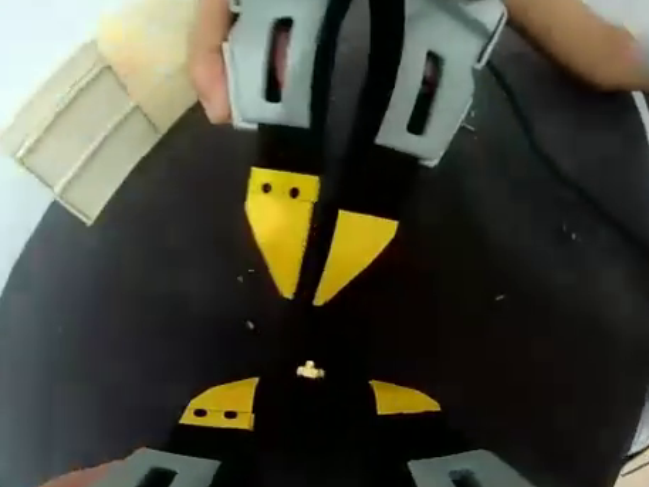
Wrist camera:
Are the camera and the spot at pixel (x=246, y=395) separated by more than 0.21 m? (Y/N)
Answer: N
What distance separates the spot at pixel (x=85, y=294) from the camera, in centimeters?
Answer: about 20.4 cm
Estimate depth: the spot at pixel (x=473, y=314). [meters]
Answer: about 0.131 m
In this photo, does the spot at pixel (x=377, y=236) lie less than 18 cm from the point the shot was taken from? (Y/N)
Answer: Y
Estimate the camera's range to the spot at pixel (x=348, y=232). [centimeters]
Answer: about 10.4 cm
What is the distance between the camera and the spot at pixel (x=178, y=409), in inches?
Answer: about 5.5 in
